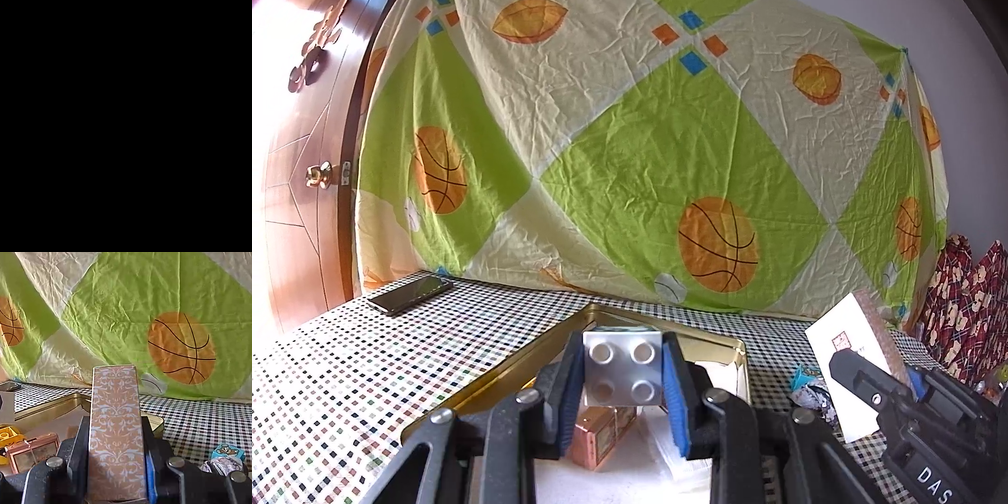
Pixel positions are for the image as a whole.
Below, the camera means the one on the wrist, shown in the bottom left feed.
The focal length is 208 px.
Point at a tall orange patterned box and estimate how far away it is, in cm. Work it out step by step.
Pixel: (115, 433)
Edges: (89, 437), (143, 437)
Size in pixels = 143 - 89 = 54 px
Physical size ~ 2.5 cm
Depth = focal length * physical size / size in pixels = 208 * 2.5 / 54 = 9.6 cm
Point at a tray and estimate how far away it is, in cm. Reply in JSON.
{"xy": [49, 406], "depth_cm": 36.2}
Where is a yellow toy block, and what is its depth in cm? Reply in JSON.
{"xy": [1, 441], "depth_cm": 23.1}
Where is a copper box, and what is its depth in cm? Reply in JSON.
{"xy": [29, 456], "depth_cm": 22.7}
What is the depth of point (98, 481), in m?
0.078
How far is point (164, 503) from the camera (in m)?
0.064
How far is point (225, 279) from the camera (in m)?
0.366
